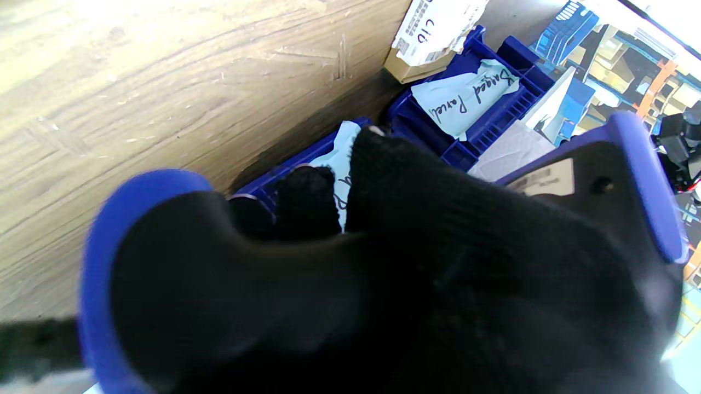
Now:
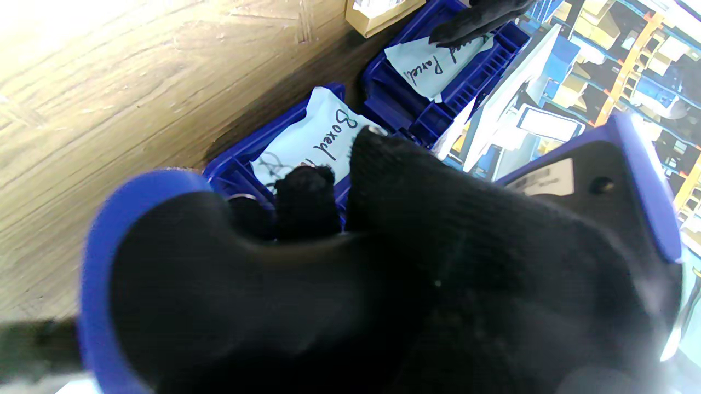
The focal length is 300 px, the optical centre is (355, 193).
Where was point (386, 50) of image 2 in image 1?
[413, 88]
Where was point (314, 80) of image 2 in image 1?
[342, 114]
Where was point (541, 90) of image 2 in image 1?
[557, 130]
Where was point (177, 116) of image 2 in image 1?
[212, 147]
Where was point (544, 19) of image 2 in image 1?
[558, 61]
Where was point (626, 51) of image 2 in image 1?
[641, 96]
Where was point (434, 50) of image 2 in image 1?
[459, 89]
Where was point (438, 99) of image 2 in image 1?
[462, 138]
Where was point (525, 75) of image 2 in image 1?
[541, 114]
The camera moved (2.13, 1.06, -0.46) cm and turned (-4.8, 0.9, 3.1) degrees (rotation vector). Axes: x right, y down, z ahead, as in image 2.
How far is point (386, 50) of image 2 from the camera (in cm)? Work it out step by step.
Same point in image 1: (413, 88)
Lens distortion: small
Corrected for the turn = (413, 88) rotated by (4.8, -0.9, -3.1) degrees = (403, 56)
Disparity in x = 403 − 386 = 17 px
Pixels from centre = 403 − 355 = 48 px
Depth = (focal length × move right − pixels from centre × move ahead) / disparity = (300 × 2.13 − 48 × (-0.46)) / 17 = (639 − (-22.08)) / 17 = 661.08 / 17 = 38.9 cm
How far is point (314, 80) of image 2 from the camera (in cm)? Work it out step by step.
Same point in image 1: (342, 114)
Lens distortion: small
Corrected for the turn = (342, 114) rotated by (4.8, -0.9, -3.1) degrees = (332, 87)
Disparity in x = 332 − 314 = 18 px
Pixels from centre = 332 − 355 = -23 px
Depth = (focal length × move right − pixels from centre × move ahead) / disparity = (300 × 2.13 − (-23) × (-0.46)) / 18 = (639 − 10.58) / 18 = 628.42 / 18 = 34.9 cm
